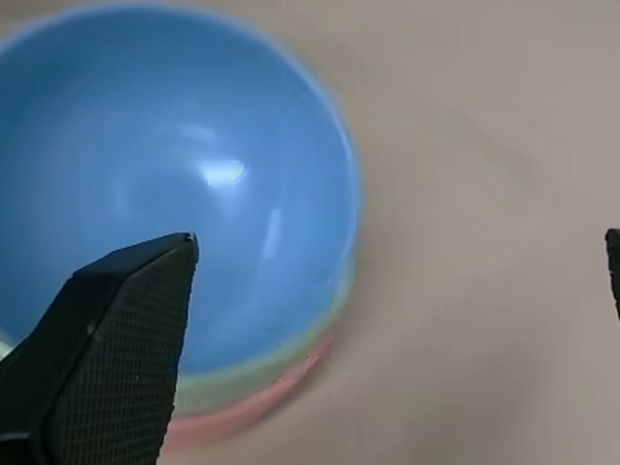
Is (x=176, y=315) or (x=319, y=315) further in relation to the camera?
(x=319, y=315)

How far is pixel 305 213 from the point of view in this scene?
21.4cm

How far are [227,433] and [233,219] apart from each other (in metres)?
0.078

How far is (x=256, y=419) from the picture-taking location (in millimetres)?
232

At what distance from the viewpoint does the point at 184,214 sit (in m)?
0.224

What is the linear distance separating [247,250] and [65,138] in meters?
0.073

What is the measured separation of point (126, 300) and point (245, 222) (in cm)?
14.8

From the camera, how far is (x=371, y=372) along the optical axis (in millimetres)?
252

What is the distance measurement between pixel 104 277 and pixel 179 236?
0.023 meters

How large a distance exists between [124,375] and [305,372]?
0.178m

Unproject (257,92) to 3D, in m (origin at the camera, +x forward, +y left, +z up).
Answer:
(0.218, 0.019, 0.051)

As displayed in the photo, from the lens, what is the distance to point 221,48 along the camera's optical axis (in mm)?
212

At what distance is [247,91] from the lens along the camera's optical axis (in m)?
0.219

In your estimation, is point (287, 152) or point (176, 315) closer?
point (176, 315)

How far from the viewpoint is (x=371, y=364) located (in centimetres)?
25.4

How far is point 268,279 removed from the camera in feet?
0.693

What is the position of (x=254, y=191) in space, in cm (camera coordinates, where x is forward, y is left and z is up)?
(22.5, 2.0, 1.5)

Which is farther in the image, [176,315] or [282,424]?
[282,424]

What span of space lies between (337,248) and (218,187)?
57 millimetres

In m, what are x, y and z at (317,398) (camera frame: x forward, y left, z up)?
(0.242, -0.003, -0.065)

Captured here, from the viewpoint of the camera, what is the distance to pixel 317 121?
0.695 feet
